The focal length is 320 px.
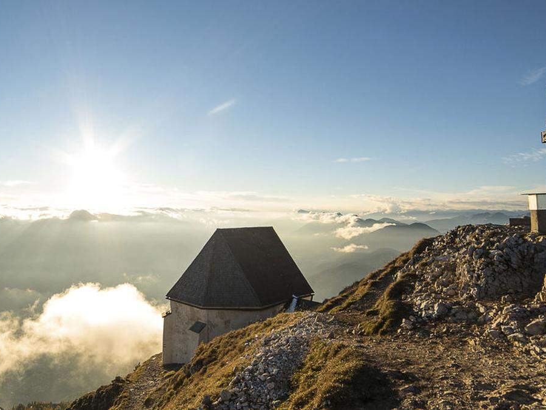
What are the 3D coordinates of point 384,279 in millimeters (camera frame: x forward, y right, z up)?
(16970, 5738, -3897)

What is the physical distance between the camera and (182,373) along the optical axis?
677 inches

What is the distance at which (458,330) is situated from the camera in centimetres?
1008

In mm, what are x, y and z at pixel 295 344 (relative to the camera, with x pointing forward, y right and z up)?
(11591, 749, -5033)

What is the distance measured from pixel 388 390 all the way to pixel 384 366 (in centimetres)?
105

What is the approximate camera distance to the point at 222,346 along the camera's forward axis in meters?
16.9

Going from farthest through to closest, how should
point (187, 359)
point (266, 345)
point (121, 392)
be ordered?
1. point (187, 359)
2. point (121, 392)
3. point (266, 345)

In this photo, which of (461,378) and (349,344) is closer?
(461,378)

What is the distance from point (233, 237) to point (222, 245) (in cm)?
156

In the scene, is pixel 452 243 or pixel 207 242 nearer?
pixel 452 243

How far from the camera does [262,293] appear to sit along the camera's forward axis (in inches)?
1041

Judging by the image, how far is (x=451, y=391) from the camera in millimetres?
7045

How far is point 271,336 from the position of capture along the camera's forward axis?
13573mm

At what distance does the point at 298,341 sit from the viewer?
11872mm

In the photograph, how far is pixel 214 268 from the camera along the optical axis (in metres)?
27.2

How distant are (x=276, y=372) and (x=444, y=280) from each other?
295 inches

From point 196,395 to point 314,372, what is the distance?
5.48 m

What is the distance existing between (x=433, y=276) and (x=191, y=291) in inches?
762

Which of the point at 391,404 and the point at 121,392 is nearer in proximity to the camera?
the point at 391,404

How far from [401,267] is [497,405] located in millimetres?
11250

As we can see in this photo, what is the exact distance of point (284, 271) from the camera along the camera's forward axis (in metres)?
30.5

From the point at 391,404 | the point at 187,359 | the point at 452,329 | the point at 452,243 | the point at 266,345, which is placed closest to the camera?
the point at 391,404

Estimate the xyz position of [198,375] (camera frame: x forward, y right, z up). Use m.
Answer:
(15.20, -3.64, -8.18)
